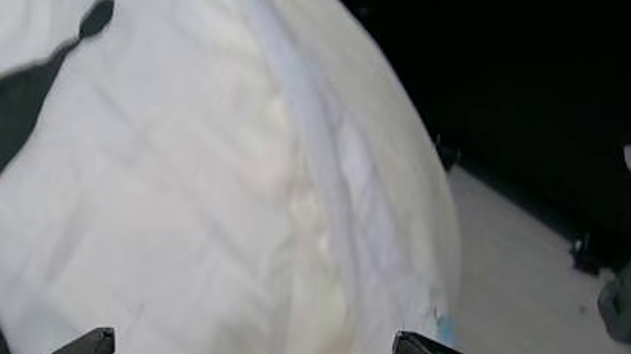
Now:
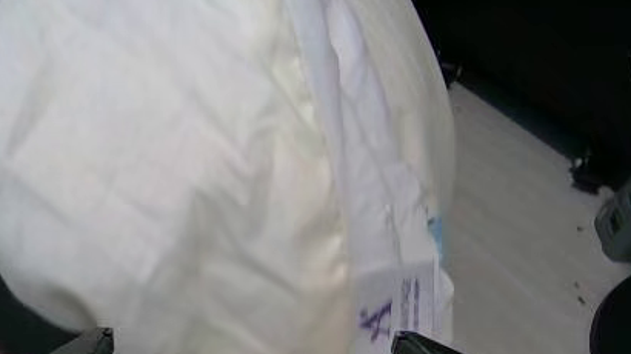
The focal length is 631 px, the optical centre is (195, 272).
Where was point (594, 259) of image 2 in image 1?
[599, 340]
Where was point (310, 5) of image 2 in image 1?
[321, 144]
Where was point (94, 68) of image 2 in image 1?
[125, 206]
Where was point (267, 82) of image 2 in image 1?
[284, 217]
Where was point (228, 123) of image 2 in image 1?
[249, 257]
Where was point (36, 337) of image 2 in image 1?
out of view
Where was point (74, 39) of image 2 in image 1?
[107, 178]
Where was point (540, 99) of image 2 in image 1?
[536, 183]
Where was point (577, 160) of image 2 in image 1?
[577, 242]
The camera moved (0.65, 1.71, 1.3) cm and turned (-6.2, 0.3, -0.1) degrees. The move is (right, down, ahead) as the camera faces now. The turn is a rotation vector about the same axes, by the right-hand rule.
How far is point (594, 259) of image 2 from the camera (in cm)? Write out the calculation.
In image 1: (599, 340)
Lens distortion: small
With the camera's turn undone = (599, 340) rotated by (6.2, -0.3, 0.1) degrees = (592, 272)
Parallax in y = 272 - 259 = 13 px
Pixels from centre = 272 - 272 = 0 px
Depth = (focal length * move down - pixels from centre * move ahead) / parallax = (631 * 1.71 - 0 * 1.3) / 13 = (1079.01 - 0) / 13 = 1079.01 / 13 = 83.0 cm
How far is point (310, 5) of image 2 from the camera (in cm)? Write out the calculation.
In image 1: (321, 144)
Lens distortion: small
With the camera's turn undone = (321, 144) rotated by (6.2, -0.3, 0.1) degrees = (321, 71)
Parallax in y = 71 - 5 = 66 px
Pixels from centre = 71 - 272 = -201 px
Depth = (focal length * move down - pixels from centre * move ahead) / parallax = (631 * 1.71 - (-201) * 1.3) / 66 = (1079.01 - (-261.3)) / 66 = 1340.31 / 66 = 20.3 cm
